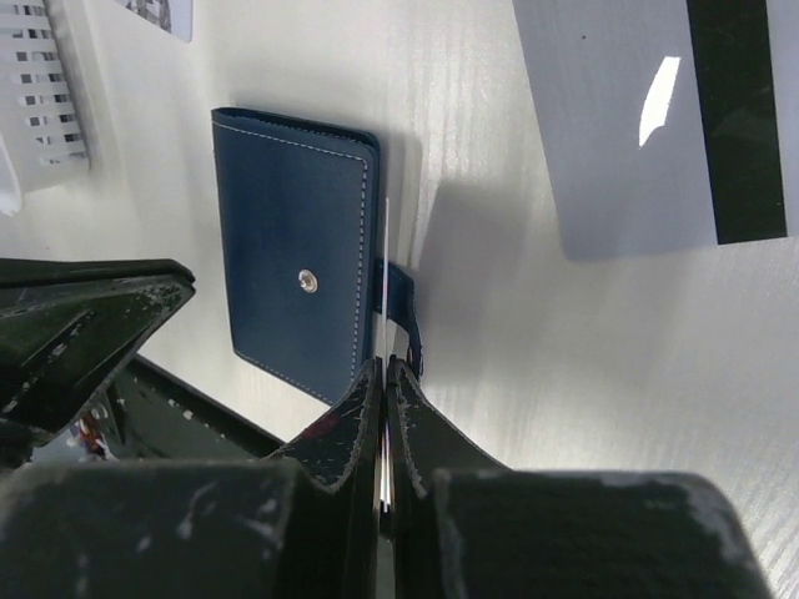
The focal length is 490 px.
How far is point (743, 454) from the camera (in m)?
0.126
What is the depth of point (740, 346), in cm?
11.7
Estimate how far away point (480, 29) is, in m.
0.125
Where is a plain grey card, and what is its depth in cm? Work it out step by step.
Position in the image: (631, 199)
Opposite edges: (541, 132), (699, 112)
Span in pixels = sqrt((699 - 541)^2 + (132 - 112)^2) = 159 px
Physical span: about 3.5 cm
Distance from the camera = focal length * physical span / span in pixels = 490 * 3.5 / 159 = 10.8 cm
